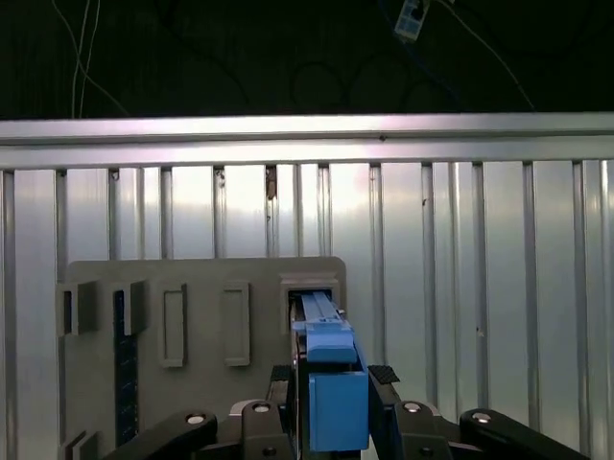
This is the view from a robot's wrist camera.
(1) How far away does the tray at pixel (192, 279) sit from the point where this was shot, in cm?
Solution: ~27.7 centimetres
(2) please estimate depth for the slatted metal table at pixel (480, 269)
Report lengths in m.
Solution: ~0.294 metres
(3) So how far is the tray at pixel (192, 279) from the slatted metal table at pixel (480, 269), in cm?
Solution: ~21.9 centimetres
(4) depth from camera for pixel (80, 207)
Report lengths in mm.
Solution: ~286 millimetres
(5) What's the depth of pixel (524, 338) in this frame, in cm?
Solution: ~29.2 centimetres
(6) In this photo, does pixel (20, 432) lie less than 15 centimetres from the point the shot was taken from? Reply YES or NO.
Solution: NO
